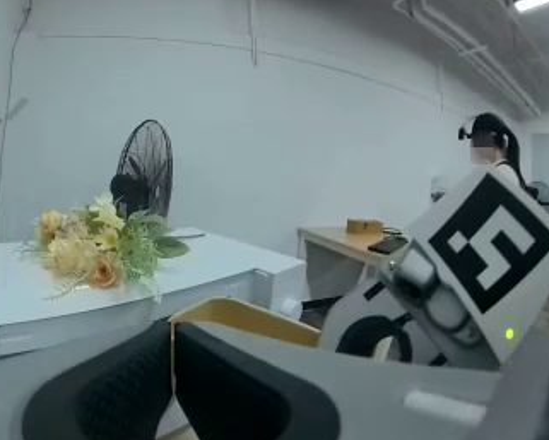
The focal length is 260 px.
From where the camera sits, does the container at [248, 317] lie nearer than the surface at [77, 274]? Return a boolean.

False

the camera and the surface at [47, 160] less than 3 metres apart? Return a boolean.

True

Does the surface at [238, 117] appear closer to the camera than the surface at [380, 0] in this picture? Return a boolean.

True

Depth reading at the surface at [117, 136] in meters? Reply in plain English.

The camera sees the surface at [117, 136] at a depth of 1.42 metres.

how far away is the surface at [390, 324] from the camera in this shot
In meters, please. Reply in plain English.

The distance between the lens and the surface at [390, 324] is 0.19 metres.

Report the depth value at the surface at [192, 81]. In meters, please. Reply in plain English.

The depth of the surface at [192, 81] is 1.63 metres.

